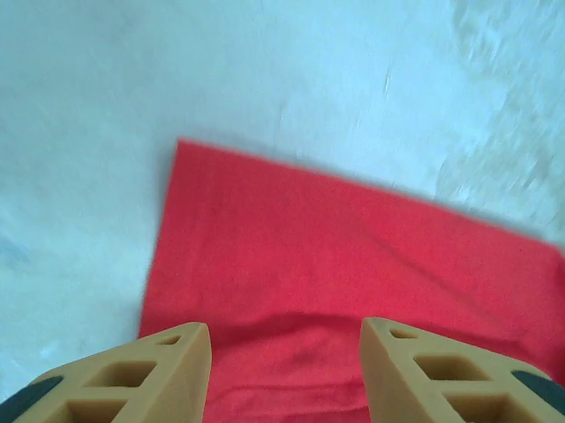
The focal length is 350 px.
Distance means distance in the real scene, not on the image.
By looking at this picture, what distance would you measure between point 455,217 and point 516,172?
79 mm

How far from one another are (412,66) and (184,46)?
0.15 m

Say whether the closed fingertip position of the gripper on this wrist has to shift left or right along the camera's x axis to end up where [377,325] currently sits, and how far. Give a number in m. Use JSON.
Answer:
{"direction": "right", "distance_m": 0.023}

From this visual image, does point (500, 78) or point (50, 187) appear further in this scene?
point (500, 78)

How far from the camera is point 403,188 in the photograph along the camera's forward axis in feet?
0.73

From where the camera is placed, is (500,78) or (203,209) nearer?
(203,209)

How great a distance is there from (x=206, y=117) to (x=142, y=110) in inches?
1.16

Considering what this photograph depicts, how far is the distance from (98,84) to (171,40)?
40 mm

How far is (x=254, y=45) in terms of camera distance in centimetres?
18.1

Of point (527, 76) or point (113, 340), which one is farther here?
point (527, 76)

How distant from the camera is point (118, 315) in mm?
155

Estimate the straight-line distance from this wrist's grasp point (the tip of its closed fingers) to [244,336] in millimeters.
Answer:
88

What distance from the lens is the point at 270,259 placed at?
7.09 inches

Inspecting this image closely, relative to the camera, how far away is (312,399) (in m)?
0.19

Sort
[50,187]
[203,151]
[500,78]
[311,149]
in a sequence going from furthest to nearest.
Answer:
[500,78], [311,149], [203,151], [50,187]

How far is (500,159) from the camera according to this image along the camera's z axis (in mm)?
260

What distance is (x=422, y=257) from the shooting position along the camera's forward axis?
0.734 feet

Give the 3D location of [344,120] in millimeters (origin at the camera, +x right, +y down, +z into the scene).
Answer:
(39, -53, 203)

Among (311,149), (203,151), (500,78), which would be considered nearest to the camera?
(203,151)

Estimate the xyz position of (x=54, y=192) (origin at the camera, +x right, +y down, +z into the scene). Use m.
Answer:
(-0.096, -0.007, 0.145)

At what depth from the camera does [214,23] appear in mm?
172

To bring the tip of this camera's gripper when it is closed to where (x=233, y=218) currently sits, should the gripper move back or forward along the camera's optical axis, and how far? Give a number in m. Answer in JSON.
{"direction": "forward", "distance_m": 0.079}

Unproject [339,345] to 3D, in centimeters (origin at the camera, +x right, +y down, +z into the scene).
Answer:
(3.5, 7.9, 19.7)

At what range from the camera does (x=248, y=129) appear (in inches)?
7.07

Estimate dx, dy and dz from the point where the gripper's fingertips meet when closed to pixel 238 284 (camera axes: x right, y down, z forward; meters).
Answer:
(-0.021, 0.004, 0.080)

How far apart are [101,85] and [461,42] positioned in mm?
237

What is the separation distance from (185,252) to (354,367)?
0.12 meters
